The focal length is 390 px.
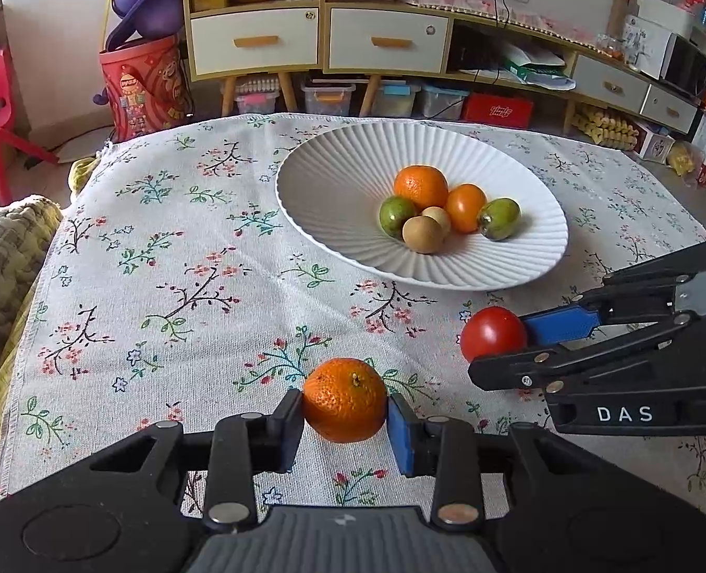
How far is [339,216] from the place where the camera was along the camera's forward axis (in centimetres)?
26.2

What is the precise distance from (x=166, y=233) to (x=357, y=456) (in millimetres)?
209

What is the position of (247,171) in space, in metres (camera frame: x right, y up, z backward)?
(-0.094, 0.105, -0.332)

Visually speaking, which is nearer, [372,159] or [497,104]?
[372,159]

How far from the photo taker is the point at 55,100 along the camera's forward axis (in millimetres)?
1026

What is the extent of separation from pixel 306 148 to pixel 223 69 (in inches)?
35.94

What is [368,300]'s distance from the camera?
9.21 inches

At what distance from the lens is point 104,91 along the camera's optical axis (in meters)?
0.95

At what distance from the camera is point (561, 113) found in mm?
1361

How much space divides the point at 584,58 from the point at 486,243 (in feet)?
4.55

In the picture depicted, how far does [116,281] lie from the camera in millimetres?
228

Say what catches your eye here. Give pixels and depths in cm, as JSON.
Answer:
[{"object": "mandarin", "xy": [344, 399], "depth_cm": 13.8}, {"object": "bench", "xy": [189, 288], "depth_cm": 23.0}]

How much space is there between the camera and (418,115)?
1269mm

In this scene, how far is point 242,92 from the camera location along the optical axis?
106.6cm

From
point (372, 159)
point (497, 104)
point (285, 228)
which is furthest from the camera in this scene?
point (497, 104)

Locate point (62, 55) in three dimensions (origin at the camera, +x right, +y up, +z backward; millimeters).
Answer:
(-1034, 864, -918)

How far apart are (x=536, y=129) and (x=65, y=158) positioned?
1741 millimetres

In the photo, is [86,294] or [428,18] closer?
[86,294]
